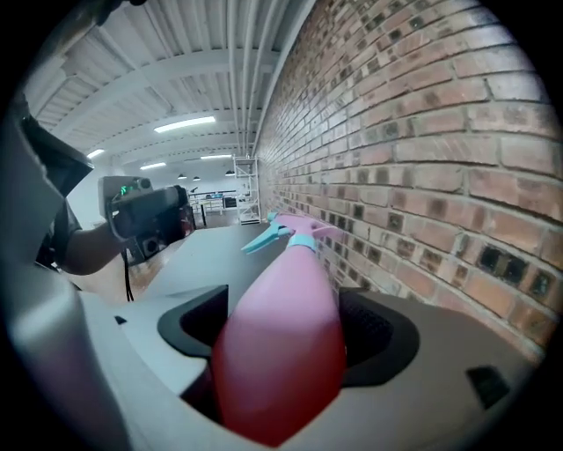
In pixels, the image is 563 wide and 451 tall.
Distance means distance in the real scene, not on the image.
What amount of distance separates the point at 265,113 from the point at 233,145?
119.66 inches

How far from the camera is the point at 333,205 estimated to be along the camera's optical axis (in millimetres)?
554

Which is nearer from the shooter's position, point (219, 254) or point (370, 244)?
point (370, 244)

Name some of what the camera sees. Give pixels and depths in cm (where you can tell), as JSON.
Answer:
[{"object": "bottle", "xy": [281, 353]}, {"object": "table", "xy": [203, 256], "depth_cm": 72.4}]

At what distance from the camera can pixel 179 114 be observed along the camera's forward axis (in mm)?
2085

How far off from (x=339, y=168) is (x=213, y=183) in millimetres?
5408

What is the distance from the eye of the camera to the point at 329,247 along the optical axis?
0.616 meters

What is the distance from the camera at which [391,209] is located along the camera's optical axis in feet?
0.981

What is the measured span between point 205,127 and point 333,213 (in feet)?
14.349

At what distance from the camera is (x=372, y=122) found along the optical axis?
29.4cm

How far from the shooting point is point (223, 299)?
7.2 cm

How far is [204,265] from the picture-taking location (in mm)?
639

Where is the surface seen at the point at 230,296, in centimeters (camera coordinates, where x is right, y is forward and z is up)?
(-19.6, 44.9, -28.9)

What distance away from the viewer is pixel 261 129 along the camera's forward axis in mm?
2398

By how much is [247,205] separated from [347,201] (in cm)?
363.6

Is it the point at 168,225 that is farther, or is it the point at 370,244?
the point at 370,244

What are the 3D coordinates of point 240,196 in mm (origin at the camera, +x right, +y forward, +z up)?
(-1246, 3932, 747)

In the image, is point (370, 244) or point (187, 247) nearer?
point (370, 244)
